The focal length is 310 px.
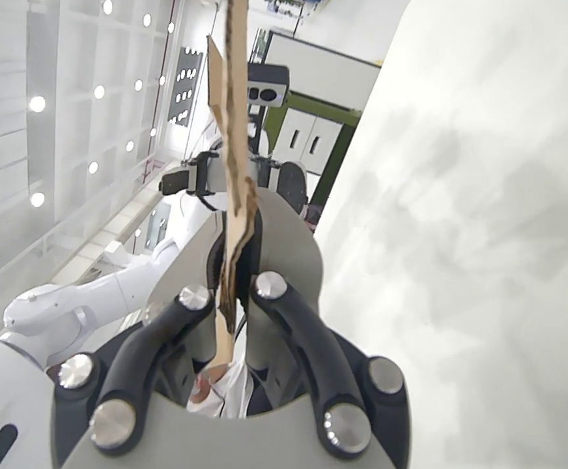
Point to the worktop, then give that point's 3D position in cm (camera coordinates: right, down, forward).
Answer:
(487, 204), at (17.0, -2.6, 27.1)

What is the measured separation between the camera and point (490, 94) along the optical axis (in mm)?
289

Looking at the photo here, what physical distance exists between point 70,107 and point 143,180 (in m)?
2.543

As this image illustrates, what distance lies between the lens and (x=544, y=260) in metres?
0.213

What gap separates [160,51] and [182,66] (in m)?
0.586

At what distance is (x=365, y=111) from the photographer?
579 mm

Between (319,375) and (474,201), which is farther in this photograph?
(474,201)

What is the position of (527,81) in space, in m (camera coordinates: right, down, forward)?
(0.199, -0.124, 0.250)

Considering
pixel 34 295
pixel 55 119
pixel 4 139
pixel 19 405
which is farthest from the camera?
pixel 55 119

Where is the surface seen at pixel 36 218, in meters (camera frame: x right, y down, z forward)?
(-4.011, -0.248, 4.473)

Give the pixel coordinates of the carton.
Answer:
[236, 139]

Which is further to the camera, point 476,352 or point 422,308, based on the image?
point 422,308

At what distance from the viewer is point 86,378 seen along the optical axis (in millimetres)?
64

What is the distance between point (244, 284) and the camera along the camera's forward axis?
105 mm

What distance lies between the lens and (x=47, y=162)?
14.197 ft

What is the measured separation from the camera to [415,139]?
40.0cm

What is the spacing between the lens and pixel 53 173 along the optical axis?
4427mm

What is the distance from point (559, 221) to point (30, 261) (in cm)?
608.4

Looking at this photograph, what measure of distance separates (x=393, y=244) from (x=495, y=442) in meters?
0.222
